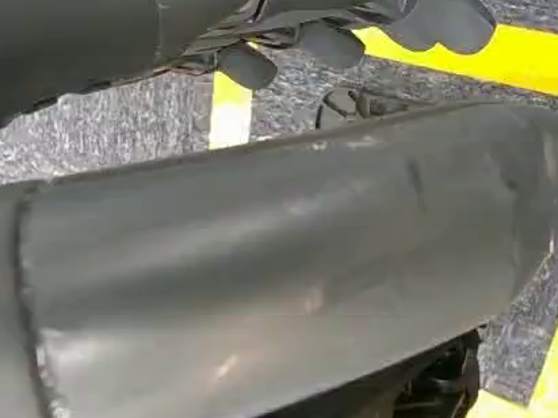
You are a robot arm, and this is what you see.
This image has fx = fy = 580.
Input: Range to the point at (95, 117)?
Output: 98.5 centimeters
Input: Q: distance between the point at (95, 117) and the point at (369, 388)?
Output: 84.4 centimeters
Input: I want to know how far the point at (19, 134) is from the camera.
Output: 109.0 centimeters
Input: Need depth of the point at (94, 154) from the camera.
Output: 101.4 centimeters
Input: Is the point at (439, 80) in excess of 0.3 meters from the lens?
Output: Yep
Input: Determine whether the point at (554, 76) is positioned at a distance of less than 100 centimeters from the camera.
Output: Yep
